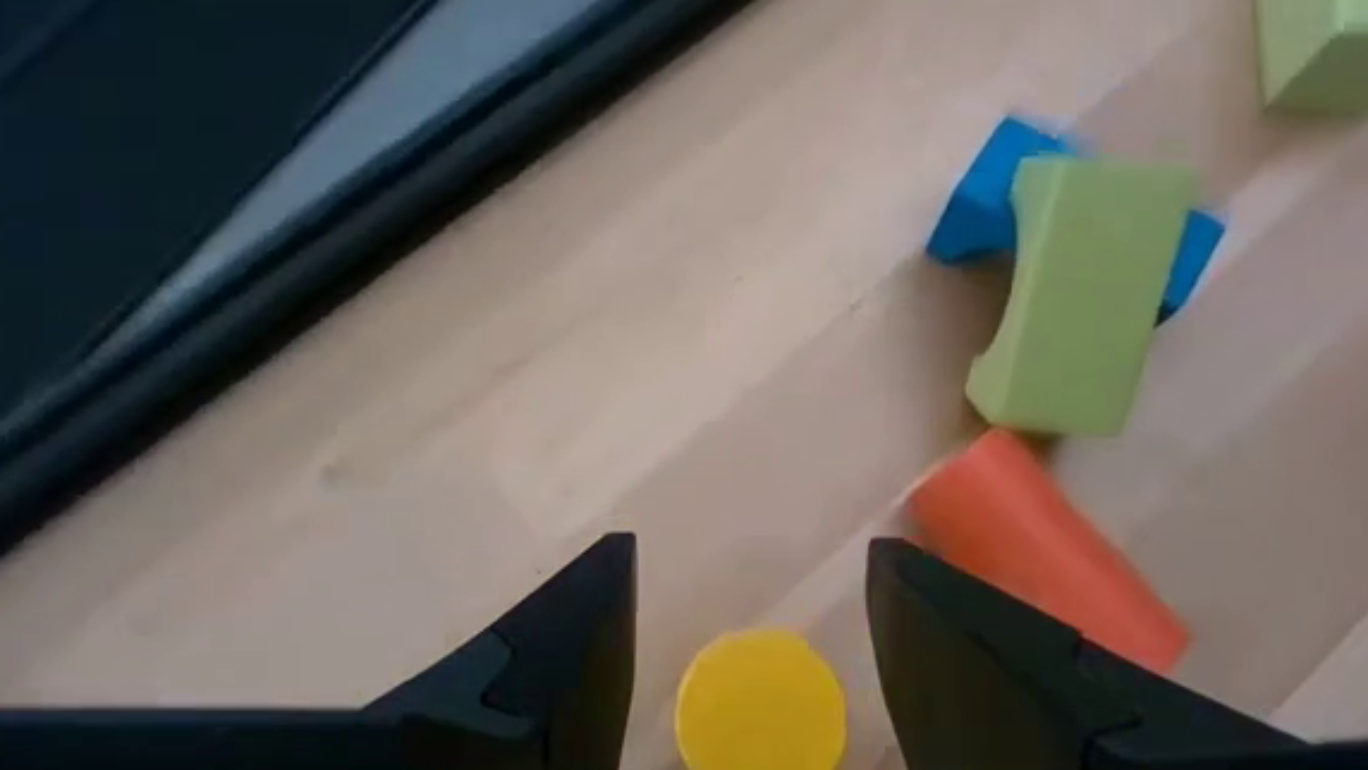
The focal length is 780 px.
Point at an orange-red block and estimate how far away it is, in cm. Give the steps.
Pixel: (1048, 555)
Opposite edges: (933, 471), (1157, 595)
Apparent size = √((1157 - 933)² + (595 - 471)²) = 256 px
Physical size ≈ 5.3 cm
Distance = focal length · physical size / apparent size = 780 · 5.3 / 256 = 16.1 cm
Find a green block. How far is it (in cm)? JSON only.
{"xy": [1079, 290], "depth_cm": 16.8}
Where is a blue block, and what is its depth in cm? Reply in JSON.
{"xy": [991, 197], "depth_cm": 19.3}
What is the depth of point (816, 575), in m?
0.197
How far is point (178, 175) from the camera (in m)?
0.225
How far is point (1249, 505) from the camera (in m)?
0.195
